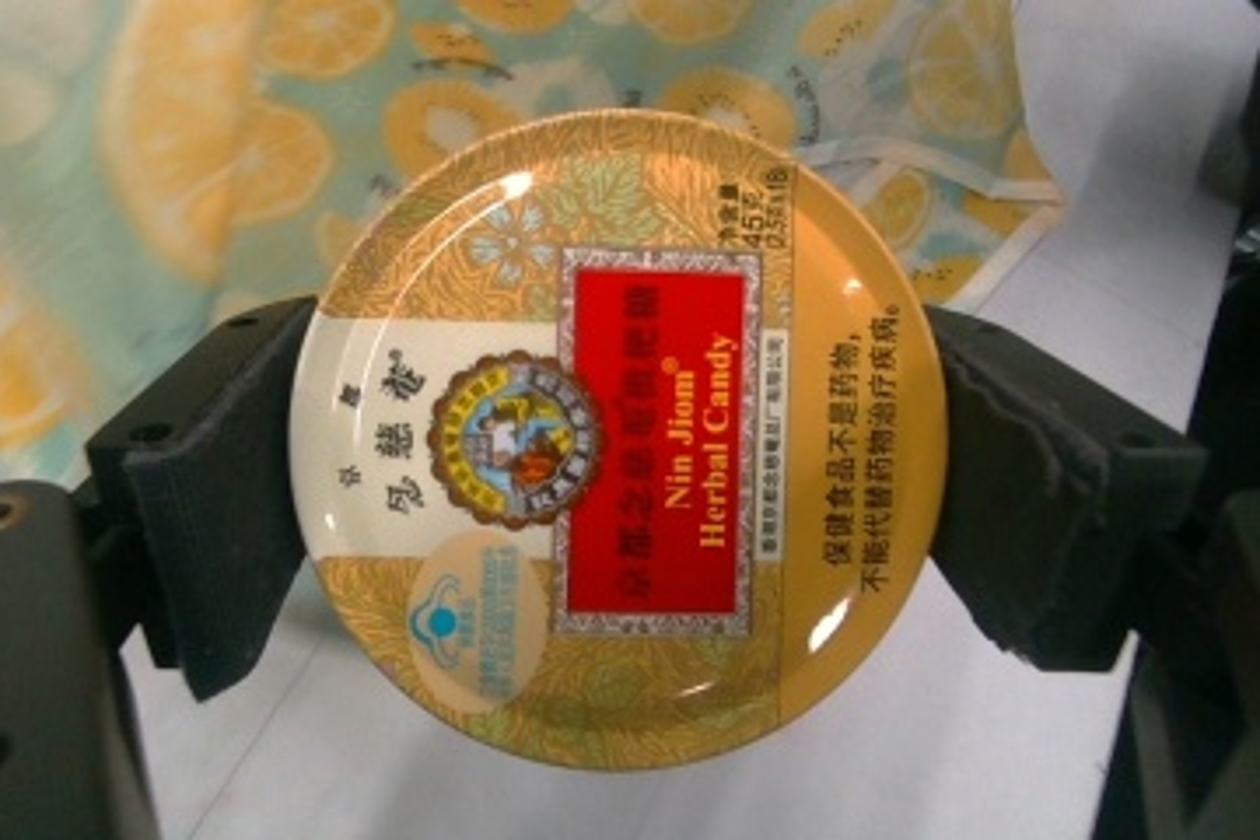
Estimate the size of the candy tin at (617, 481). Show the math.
True span ≈ 6.4 cm
Edges: (617, 113), (617, 768)
Span in the image = 768 - 113 = 655 px
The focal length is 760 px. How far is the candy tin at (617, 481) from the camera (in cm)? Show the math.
Distance from the camera = focal length · true span / span in the image = 760 · 6.4 / 655 = 7.4 cm
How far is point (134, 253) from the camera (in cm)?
21.8
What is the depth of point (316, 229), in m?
0.230
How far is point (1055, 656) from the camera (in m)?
0.067
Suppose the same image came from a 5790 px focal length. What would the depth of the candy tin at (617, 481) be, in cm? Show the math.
Distance from the camera = focal length · true span / span in the image = 5790 · 6.4 / 655 = 56.6 cm
